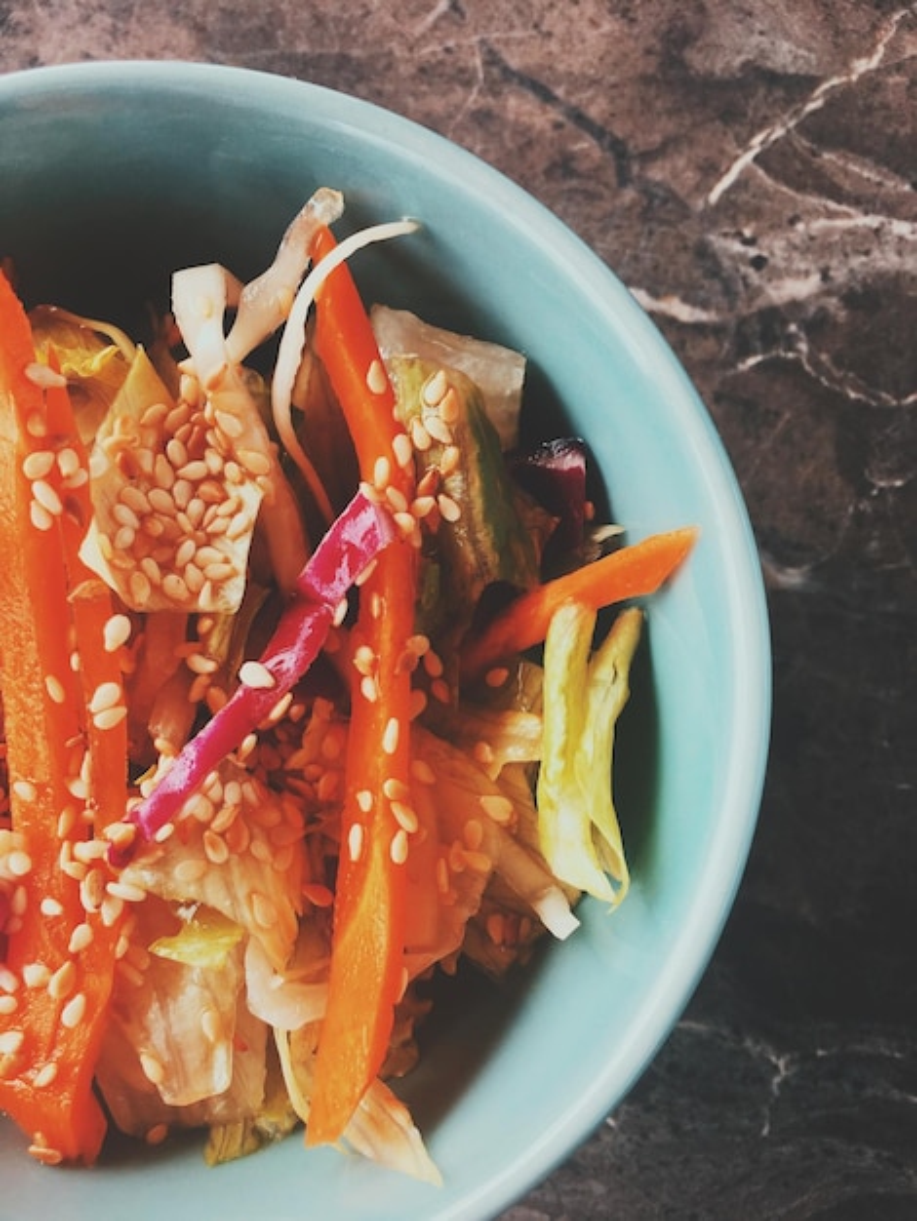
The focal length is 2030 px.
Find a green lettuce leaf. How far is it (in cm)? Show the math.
Pixel: (584, 751)
Edges: (580, 888), (584, 607)
Apparent size = √((584 - 580)² + (888 - 607)²) = 281 px
Actual size ≈ 2.6 cm
Distance from the camera = focal length × actual size / apparent size = 2030 × 2.6 / 281 = 18.8 cm
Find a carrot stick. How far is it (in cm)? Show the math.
Pixel: (369, 738)
Edges: (330, 238), (338, 1136)
Apparent size = √((338 - 330)² + (1136 - 238)²) = 898 px
Actual size ≈ 8.2 cm
Distance from the camera = focal length × actual size / apparent size = 2030 × 8.2 / 898 = 18.5 cm
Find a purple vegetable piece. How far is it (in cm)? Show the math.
Pixel: (274, 664)
Edges: (125, 863), (383, 512)
Apparent size = √((383 - 125)² + (863 - 512)²) = 436 px
Actual size ≈ 4.0 cm
Distance from the camera = focal length × actual size / apparent size = 2030 × 4.0 / 436 = 18.6 cm
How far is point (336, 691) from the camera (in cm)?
19.6
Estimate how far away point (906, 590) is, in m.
0.232
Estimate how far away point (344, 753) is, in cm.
19.2
